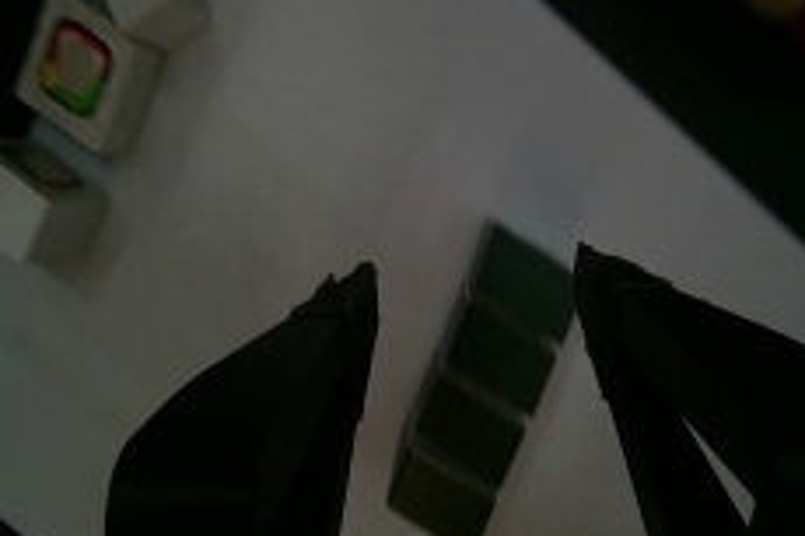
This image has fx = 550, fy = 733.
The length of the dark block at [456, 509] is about 0.04 metres.
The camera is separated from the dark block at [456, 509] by 0.21 metres.
